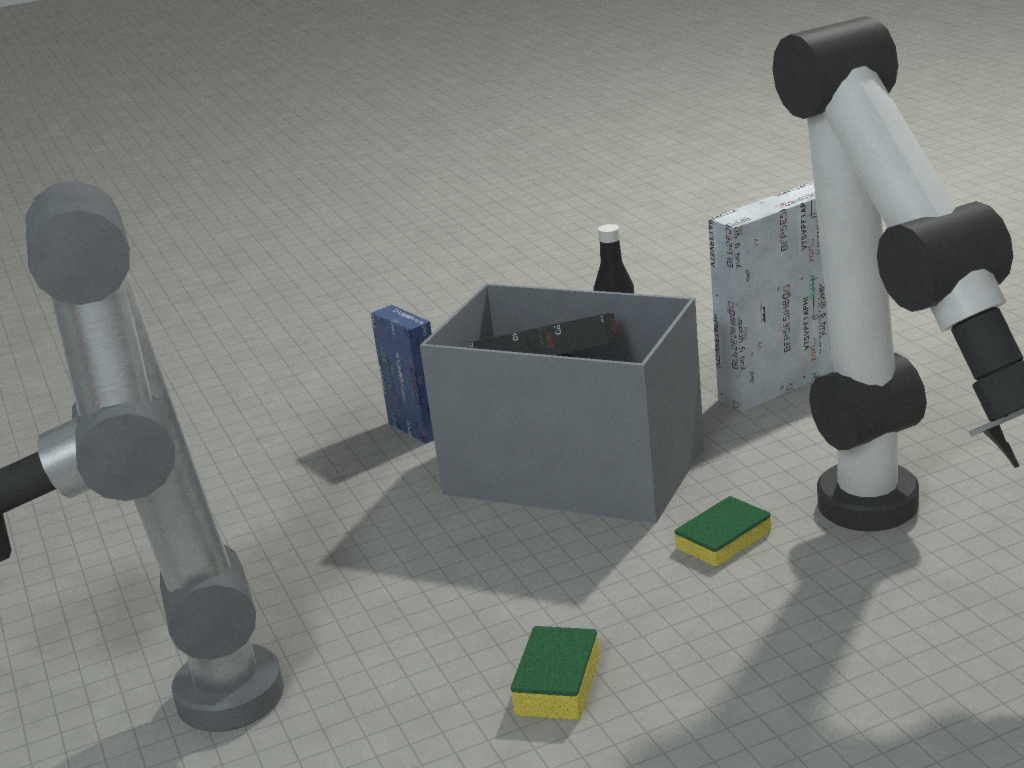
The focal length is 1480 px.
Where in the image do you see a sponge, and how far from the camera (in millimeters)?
[722,530], 1767 millimeters

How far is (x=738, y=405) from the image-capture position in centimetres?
208.4

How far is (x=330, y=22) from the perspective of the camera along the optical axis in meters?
4.705

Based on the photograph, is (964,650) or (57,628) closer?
(964,650)

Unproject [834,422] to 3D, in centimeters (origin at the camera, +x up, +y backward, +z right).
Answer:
(-4.5, -174.8, 38.1)

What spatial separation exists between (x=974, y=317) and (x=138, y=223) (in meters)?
2.066

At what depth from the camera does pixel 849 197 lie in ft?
5.405

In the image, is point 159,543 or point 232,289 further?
point 232,289

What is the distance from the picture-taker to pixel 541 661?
1.560m

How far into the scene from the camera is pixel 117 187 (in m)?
3.368

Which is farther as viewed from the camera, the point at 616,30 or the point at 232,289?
the point at 616,30

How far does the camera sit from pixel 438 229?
2.886m

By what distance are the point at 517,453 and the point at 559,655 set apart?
38.0 cm

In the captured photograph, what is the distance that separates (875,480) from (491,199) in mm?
1416

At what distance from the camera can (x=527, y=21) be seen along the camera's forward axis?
4.412 m

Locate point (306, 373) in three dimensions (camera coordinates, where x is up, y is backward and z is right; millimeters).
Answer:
(17, -2358, -327)

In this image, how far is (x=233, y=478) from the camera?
6.800 ft

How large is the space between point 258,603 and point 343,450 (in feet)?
1.226
